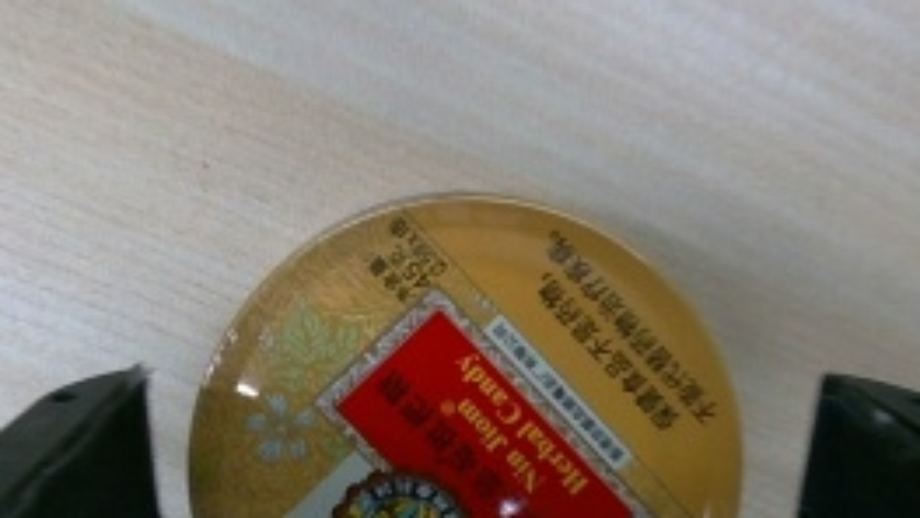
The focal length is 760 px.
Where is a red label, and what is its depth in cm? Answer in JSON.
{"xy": [439, 407], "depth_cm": 9.4}
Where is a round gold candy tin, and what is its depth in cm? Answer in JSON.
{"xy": [463, 449], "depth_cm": 9.5}
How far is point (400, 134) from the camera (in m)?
0.113
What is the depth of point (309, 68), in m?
0.112
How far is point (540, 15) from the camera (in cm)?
11.2
